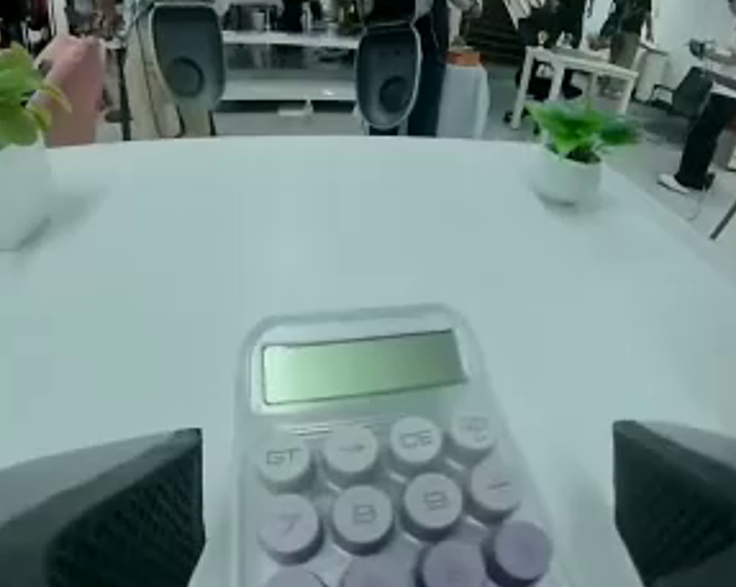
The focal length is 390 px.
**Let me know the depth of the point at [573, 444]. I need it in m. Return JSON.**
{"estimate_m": 0.15}

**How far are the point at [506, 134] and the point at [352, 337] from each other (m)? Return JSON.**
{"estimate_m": 3.51}

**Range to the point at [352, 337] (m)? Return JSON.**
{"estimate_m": 0.16}

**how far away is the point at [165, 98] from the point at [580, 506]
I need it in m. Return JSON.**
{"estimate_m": 1.93}

